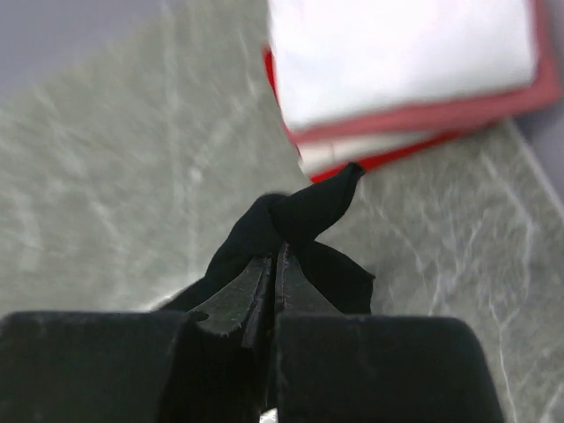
Operator: Give the range difference of the spot at <198, 173> relative to the spot at <500, 103>.
Robot: 156 millimetres
Operator: closer one? the spot at <159, 145> / the spot at <368, 229>
Robot: The spot at <368, 229>
Operator: Give me the depth of the spot at <72, 209>.
Robot: 492 millimetres
Operator: Of the spot at <529, 349> and the spot at <37, 99>, which lies nearer to the camera?
Robot: The spot at <529, 349>
Operator: Now find how far the spot at <72, 209> is from the spot at <529, 349>.
Robot: 593 millimetres
